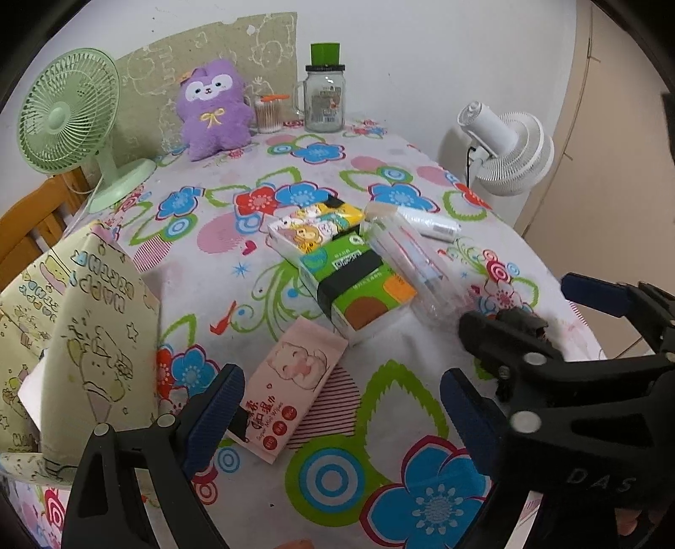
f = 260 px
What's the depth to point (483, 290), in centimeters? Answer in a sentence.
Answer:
The estimated depth of point (483, 290) from the camera is 20.1 cm.
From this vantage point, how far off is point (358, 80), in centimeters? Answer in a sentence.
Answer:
The camera is separated from point (358, 80) by 45.6 cm.
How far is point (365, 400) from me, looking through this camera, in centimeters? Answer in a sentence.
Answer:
Point (365, 400) has a depth from the camera of 14.8 cm.
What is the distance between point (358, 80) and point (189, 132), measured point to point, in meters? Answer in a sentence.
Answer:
The Euclidean distance from point (358, 80) to point (189, 132) measures 0.399 m.
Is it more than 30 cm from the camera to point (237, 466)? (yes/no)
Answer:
No.
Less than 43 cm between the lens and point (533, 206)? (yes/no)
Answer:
No.
